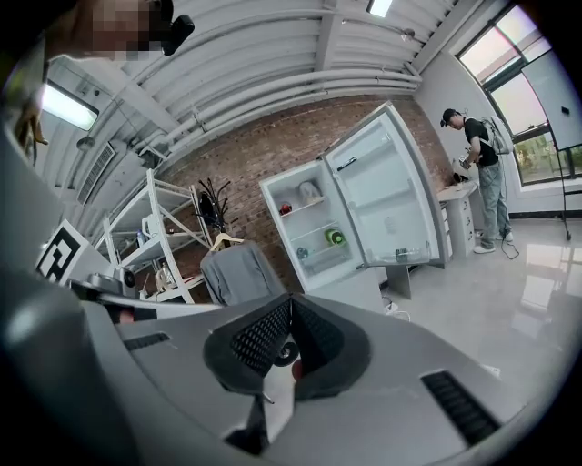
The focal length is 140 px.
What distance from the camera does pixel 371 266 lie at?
0.79m

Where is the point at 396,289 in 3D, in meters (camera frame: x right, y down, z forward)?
(1.140, 0.670, 1.231)

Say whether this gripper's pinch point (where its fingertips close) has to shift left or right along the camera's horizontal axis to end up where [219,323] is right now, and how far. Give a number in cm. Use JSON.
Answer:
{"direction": "left", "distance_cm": 2.7}

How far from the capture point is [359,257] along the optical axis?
921mm

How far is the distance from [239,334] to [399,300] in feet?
5.47

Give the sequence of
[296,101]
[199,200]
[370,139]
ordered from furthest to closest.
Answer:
[296,101]
[199,200]
[370,139]

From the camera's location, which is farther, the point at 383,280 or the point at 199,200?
the point at 383,280

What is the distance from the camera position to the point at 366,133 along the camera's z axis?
0.56 m

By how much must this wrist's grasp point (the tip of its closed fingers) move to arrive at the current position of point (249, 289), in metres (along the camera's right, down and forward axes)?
(-0.302, 0.392, 0.827)

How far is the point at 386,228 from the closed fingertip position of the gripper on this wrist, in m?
0.76

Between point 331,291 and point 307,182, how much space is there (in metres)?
0.85

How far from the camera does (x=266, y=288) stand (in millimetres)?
987

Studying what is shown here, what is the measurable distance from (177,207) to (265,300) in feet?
6.01

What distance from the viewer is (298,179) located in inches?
40.45

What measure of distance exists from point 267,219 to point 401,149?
1255mm

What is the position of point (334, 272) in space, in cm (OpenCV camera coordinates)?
(29.6, 30.7, 92.0)

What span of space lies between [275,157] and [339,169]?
3.206 ft

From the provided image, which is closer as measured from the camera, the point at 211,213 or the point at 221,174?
the point at 211,213

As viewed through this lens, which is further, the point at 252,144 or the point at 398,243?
the point at 252,144

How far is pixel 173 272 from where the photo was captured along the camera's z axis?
785mm

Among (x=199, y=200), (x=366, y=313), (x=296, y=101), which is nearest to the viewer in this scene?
(x=366, y=313)

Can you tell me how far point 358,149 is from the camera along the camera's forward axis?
63.1 cm

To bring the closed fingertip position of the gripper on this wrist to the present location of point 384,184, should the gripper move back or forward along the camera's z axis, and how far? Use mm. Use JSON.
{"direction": "forward", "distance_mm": 486}

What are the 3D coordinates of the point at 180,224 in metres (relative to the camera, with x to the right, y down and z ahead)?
(-0.959, -0.038, 0.999)

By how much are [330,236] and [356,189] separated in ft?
1.41

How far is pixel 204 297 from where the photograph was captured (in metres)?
1.41

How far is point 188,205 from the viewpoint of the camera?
1.39 m
